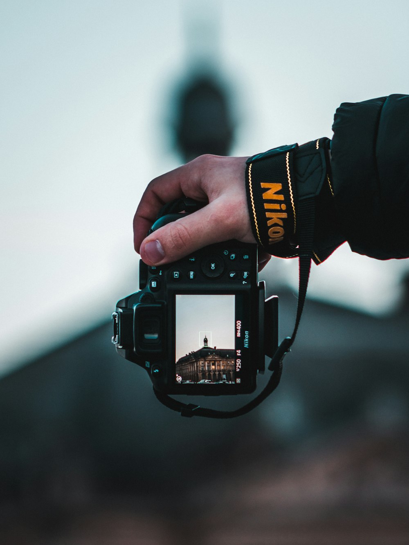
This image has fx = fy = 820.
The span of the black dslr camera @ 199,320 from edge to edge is 12.7 cm.
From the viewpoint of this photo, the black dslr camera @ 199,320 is 55.8 cm away.
